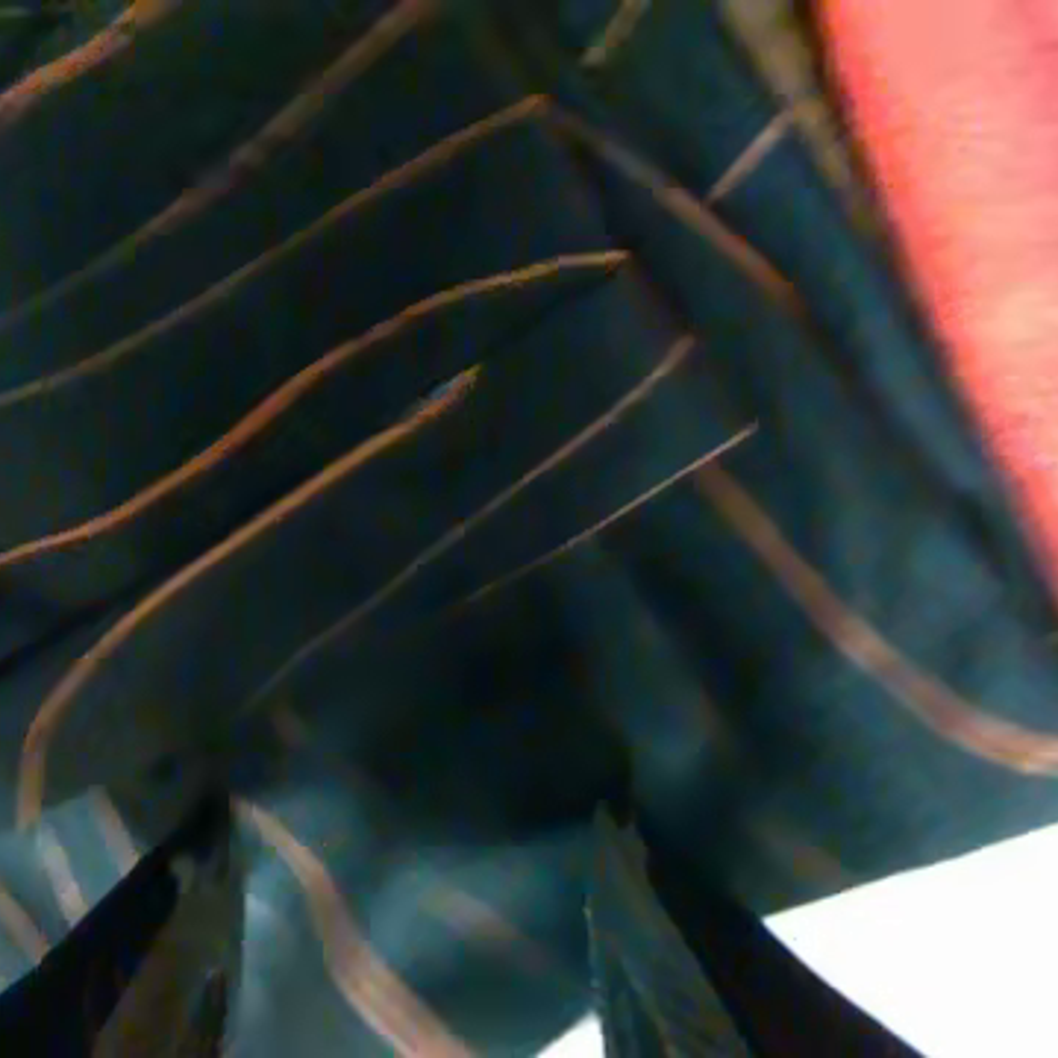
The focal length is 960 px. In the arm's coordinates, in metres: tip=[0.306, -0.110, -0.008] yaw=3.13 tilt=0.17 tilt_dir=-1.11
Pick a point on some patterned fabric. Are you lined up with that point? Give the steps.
Patterned fabric: at (213, 383)
Going straight down, the gripper lands at: (406, 873)
Offset right in the image ≈ -0.018 m
Offset up in the image ≈ 0.049 m
Image right, in the arm's axes = (cos(yaw), sin(yaw)) = (cos(3.13), sin(3.13)) = (-1.000, 0.012)
Image up, in the arm's axes = (-sin(yaw), cos(yaw)) = (-0.012, -1.000)
Move = offset right × image right + offset up × image up = -0.018 × (-1.000, 0.012) + 0.049 × (-0.012, -1.000) = (0.017, -0.049) m
Target = tip + move = (0.306, -0.110) + (0.017, -0.049) = (0.323, -0.159) m
Length of the move = √(0.017² + (-0.049)²) = 0.052 m
Lined up (within 0.02 m)? 0.052 ≥ 0.02, so no
